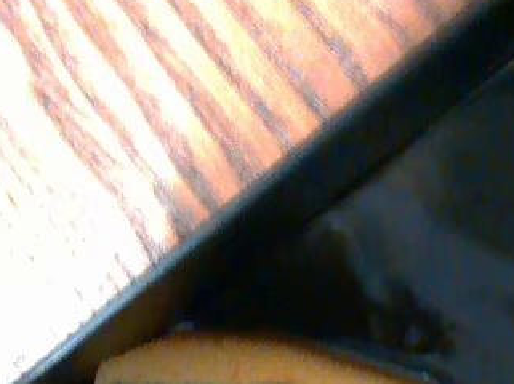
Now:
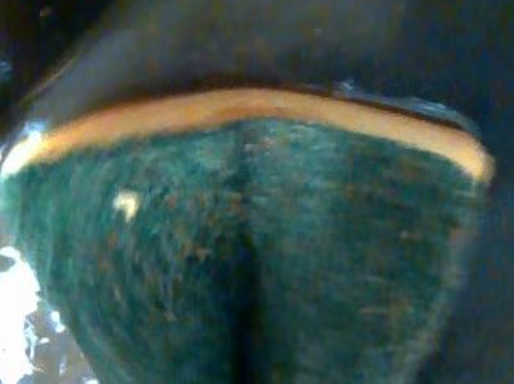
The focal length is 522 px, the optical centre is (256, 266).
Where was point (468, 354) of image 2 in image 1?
out of view
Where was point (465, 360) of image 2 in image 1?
out of view
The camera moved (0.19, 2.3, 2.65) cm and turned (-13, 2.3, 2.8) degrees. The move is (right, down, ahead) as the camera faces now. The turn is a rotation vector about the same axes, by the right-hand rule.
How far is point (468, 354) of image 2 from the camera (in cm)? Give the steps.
In image 1: out of view, so can't triangulate
Estimated depth ≈ 8.5 cm
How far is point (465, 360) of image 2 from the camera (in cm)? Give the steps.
In image 1: out of view, so can't triangulate
Estimated depth ≈ 8.6 cm
